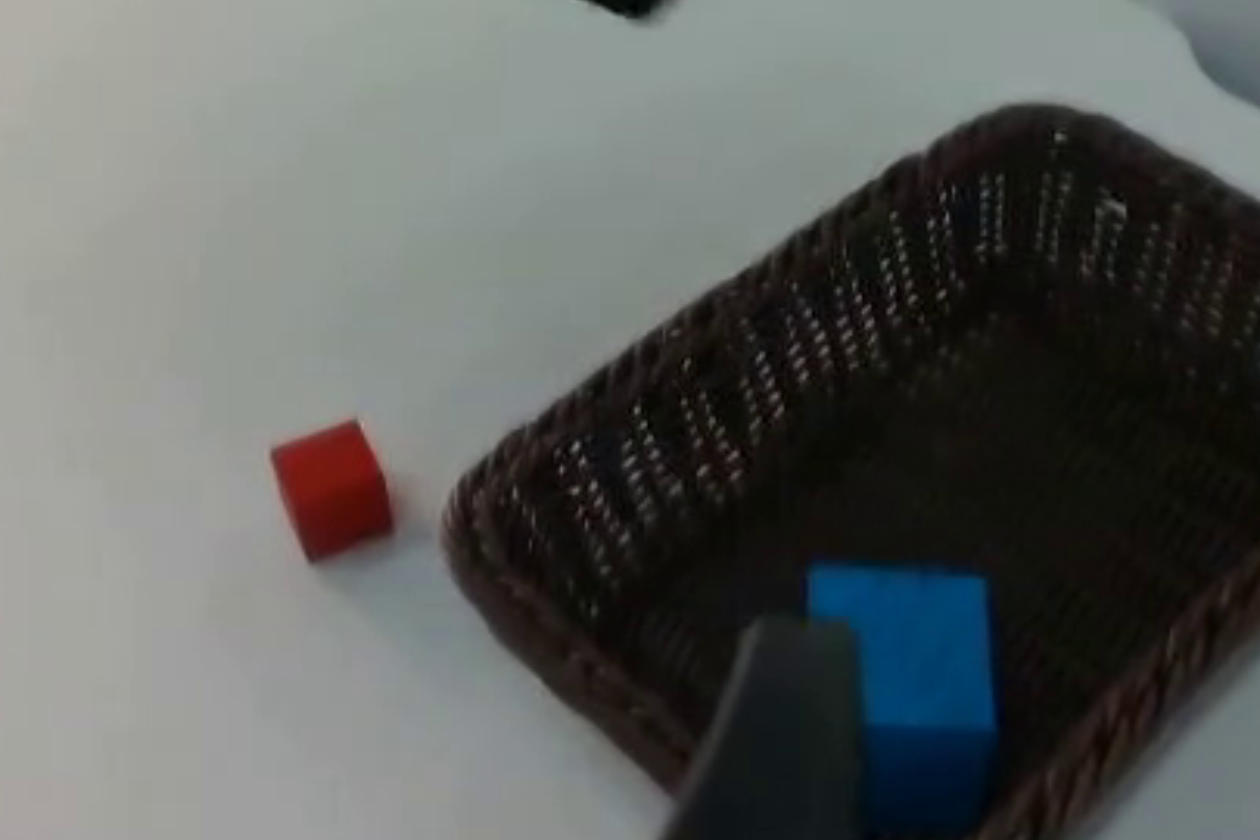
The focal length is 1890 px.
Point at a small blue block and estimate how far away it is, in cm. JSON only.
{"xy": [919, 623], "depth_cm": 51.6}
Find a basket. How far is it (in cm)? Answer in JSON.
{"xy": [1050, 365], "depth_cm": 67.2}
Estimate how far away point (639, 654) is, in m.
0.575
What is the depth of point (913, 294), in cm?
66.3
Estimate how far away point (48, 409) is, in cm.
66.3
